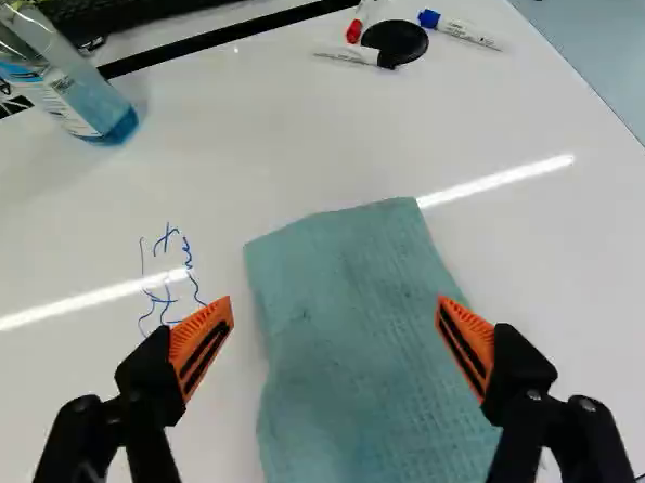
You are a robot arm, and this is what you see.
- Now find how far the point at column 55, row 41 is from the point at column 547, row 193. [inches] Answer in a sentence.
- I'd say 19.6 inches.
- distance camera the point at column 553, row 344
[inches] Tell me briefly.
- 8.2 inches, roughly.
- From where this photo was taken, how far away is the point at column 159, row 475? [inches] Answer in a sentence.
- It's about 3.1 inches away.
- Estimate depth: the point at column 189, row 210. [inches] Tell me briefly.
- Close to 11.3 inches.
